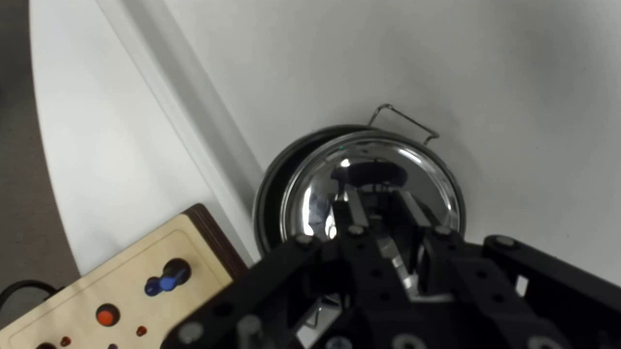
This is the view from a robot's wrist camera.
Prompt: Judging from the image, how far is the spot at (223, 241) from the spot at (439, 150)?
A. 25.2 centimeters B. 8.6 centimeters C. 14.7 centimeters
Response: C. 14.7 centimeters

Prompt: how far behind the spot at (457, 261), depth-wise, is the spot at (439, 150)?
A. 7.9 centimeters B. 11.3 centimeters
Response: B. 11.3 centimeters

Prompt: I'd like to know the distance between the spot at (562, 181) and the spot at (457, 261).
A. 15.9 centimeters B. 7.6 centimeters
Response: A. 15.9 centimeters

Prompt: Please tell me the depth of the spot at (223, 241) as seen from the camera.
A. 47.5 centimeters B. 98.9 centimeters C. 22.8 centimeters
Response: C. 22.8 centimeters

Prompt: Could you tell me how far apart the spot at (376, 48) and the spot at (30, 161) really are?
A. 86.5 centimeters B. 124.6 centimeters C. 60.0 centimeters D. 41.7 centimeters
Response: B. 124.6 centimeters

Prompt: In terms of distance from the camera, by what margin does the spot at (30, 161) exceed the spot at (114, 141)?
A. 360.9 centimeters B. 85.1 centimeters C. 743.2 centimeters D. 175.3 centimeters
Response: B. 85.1 centimeters

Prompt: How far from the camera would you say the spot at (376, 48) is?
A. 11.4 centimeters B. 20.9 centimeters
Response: B. 20.9 centimeters

